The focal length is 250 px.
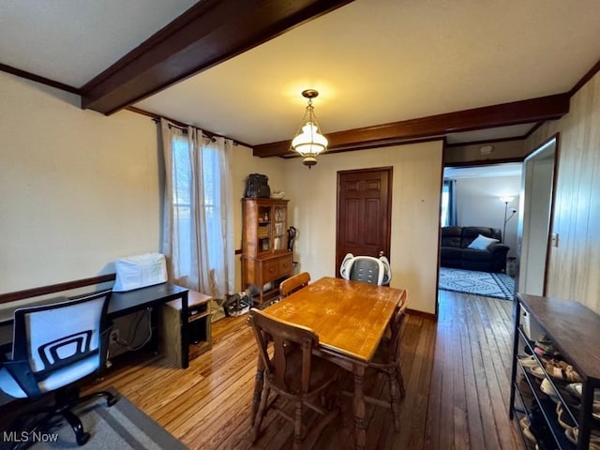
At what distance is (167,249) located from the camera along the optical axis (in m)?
2.75

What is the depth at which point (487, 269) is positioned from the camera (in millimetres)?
5895

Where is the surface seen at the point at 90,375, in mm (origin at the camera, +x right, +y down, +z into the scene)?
(-1360, 977, 1626)

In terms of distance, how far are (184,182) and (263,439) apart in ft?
8.23

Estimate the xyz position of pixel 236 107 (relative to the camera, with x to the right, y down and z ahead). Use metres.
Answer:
(-0.61, -1.14, 2.43)

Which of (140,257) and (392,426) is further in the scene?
(140,257)

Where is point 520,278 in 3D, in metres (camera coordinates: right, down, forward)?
(2.93, 0.72, 3.33)

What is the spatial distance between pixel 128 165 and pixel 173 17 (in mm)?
1621

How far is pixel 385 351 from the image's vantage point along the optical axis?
182 centimetres

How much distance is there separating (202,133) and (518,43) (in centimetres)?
300

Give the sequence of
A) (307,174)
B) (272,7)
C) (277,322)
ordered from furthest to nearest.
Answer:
(307,174) > (277,322) > (272,7)

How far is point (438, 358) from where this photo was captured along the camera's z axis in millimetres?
2500

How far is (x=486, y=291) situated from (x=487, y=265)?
5.63 feet

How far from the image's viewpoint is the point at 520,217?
3.41 meters

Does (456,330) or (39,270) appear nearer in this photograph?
(39,270)

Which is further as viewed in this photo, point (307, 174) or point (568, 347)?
point (307, 174)

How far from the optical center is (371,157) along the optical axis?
3754mm

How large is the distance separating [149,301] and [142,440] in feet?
2.99

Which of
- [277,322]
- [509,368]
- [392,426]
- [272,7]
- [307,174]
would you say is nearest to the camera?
[272,7]

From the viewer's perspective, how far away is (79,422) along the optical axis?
62.8 inches

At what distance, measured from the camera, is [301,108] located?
8.09 ft

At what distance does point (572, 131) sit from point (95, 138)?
4.02 m

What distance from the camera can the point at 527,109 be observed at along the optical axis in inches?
85.8
